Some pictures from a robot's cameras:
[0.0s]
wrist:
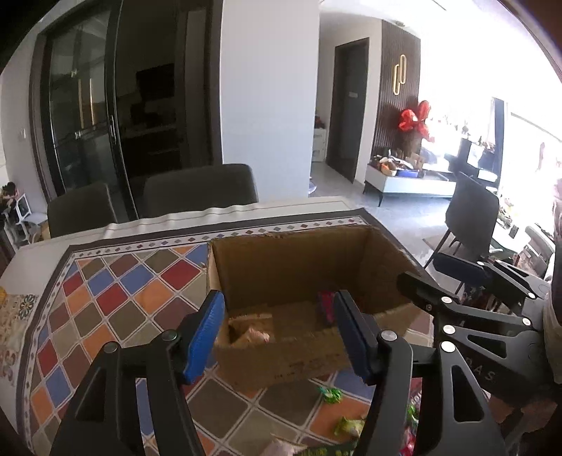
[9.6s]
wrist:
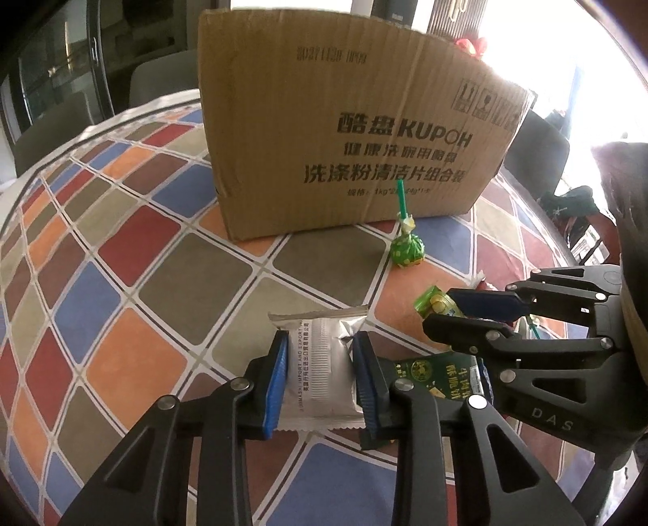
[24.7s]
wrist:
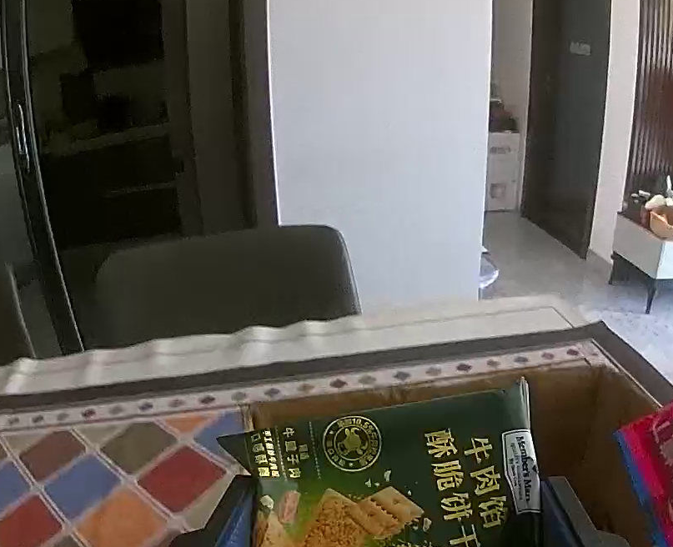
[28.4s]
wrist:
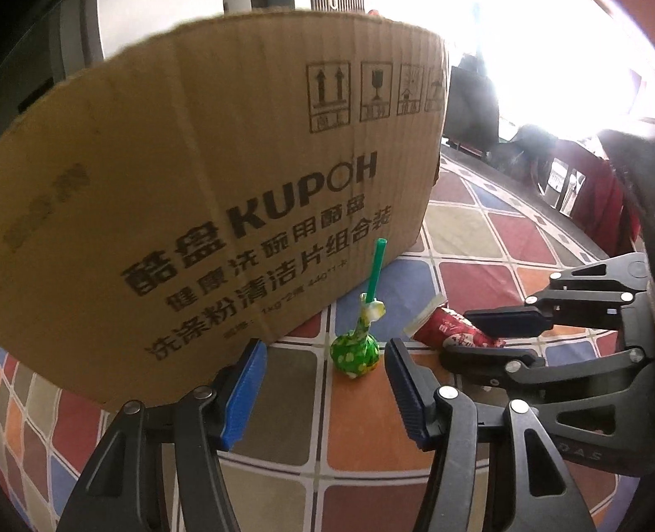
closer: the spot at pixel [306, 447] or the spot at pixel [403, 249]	the spot at pixel [306, 447]
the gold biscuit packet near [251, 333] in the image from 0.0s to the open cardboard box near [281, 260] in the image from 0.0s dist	0.108 metres
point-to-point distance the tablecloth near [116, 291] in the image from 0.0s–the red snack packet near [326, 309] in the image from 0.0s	0.418 metres
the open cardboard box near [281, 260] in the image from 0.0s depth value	0.297 metres
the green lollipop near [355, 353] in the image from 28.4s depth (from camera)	0.119 metres
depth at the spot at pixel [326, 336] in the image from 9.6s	0.111 metres
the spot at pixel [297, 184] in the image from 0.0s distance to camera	1.519 metres
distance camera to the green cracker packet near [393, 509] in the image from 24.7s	0.105 metres
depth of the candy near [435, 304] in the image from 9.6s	0.139 metres
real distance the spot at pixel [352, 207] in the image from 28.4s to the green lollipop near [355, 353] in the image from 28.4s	0.069 metres
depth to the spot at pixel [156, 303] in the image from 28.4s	0.072 metres
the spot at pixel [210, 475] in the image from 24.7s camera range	0.431 metres
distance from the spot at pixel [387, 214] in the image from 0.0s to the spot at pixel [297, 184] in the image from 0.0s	1.268 metres
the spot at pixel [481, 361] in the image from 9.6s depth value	0.135 metres
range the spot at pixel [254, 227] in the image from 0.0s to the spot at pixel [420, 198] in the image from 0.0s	2.997 metres
